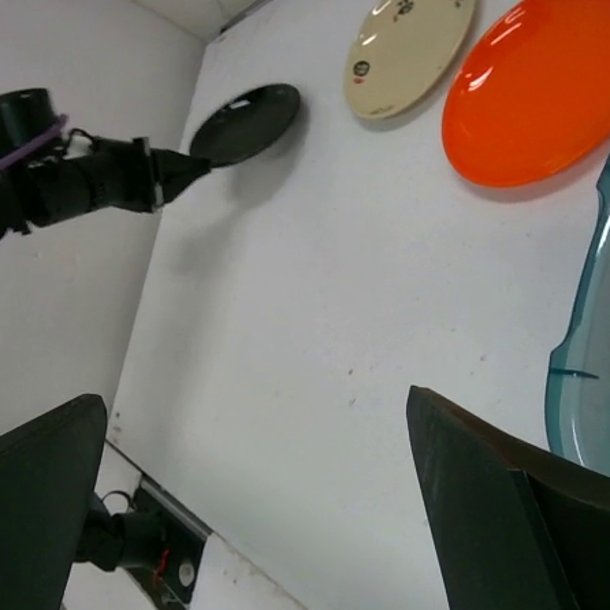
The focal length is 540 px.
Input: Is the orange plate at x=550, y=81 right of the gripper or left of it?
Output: Right
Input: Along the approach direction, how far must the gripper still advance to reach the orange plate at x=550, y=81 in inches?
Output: 11.5 inches
